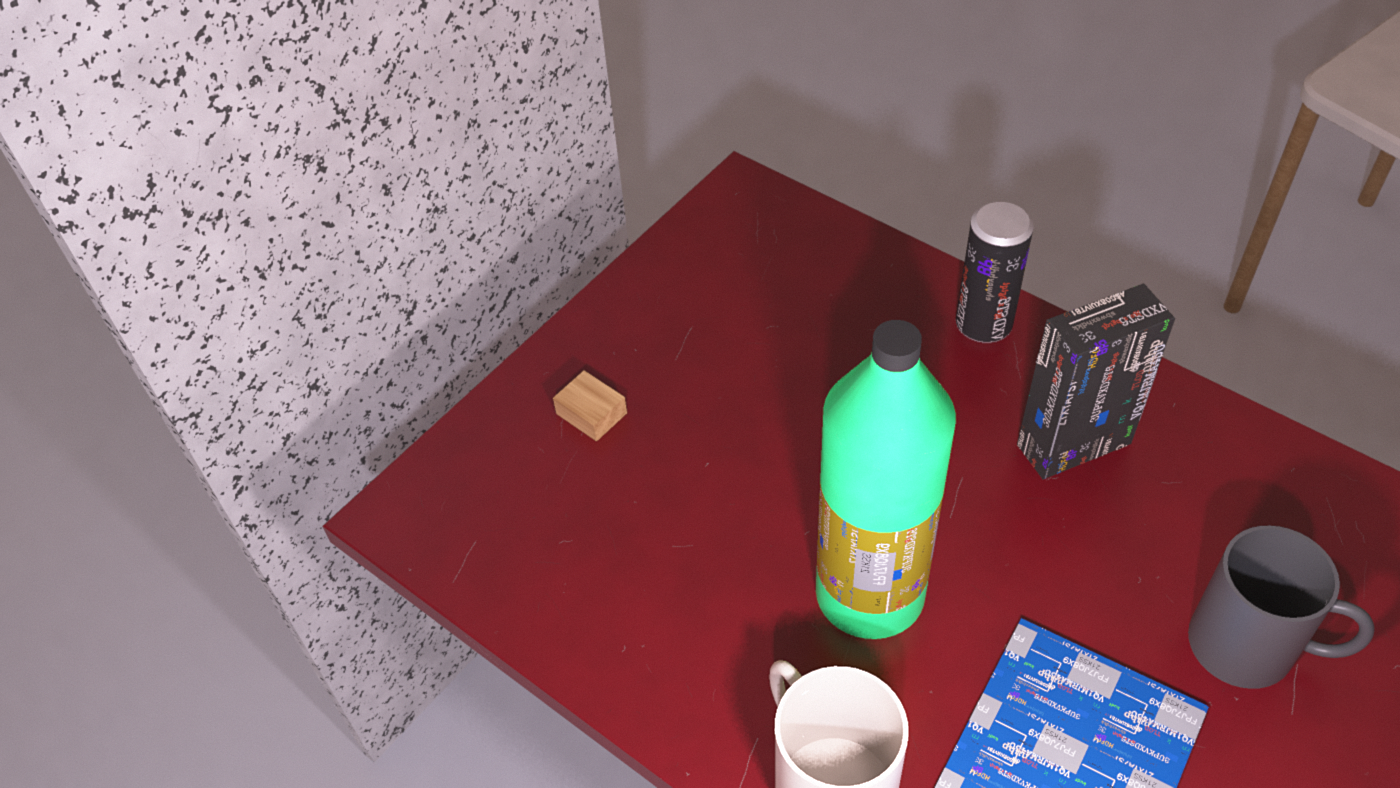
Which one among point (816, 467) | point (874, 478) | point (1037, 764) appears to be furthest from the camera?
point (816, 467)

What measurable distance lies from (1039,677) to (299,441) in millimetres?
767

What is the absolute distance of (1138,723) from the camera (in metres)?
0.98

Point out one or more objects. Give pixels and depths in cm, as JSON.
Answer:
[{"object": "box", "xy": [1093, 379], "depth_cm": 103.5}, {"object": "mug", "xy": [1277, 588], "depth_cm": 101.5}]

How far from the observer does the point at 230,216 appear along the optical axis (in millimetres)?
1135

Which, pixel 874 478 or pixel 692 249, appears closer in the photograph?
pixel 874 478

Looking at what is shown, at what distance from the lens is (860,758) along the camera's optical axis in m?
0.98

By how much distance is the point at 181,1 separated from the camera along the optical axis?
1.00 m

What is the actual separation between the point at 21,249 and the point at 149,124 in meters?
1.64

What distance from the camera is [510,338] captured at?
1572 millimetres

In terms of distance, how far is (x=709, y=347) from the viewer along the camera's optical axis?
48.68 inches

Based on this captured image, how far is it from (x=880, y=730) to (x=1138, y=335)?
35.9cm

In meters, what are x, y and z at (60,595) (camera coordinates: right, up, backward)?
(-0.953, -0.300, -1.977)

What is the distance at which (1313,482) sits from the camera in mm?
1113

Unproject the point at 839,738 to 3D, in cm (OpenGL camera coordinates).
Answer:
(10.4, -25.7, -98.8)

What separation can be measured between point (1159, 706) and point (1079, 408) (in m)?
0.24

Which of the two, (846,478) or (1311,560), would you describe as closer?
(846,478)

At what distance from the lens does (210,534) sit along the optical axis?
2.03 meters
